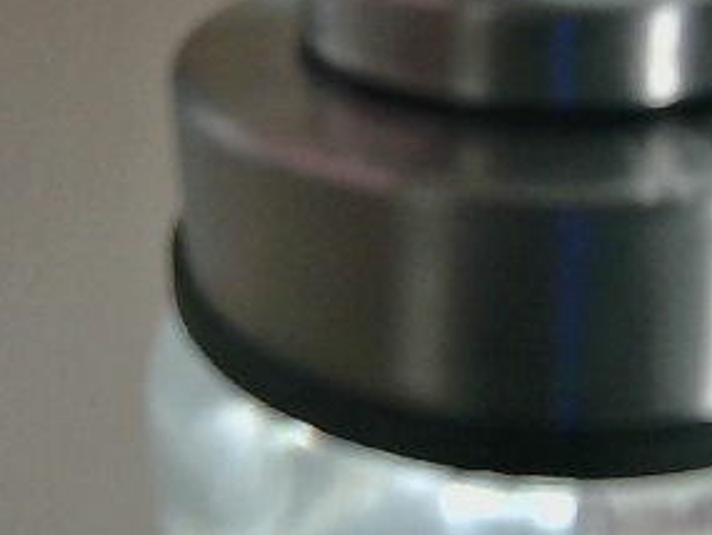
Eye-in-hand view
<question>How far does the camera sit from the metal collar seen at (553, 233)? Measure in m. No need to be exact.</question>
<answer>0.19 meters.</answer>
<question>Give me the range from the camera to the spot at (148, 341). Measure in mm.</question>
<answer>412 millimeters.</answer>
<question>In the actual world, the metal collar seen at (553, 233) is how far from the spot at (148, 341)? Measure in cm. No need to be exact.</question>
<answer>25 centimeters.</answer>
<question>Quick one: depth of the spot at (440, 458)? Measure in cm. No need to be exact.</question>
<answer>20 centimeters.</answer>
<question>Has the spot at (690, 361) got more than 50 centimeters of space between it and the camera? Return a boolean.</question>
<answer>False</answer>
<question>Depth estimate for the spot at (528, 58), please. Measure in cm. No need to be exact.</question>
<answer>22 centimeters.</answer>
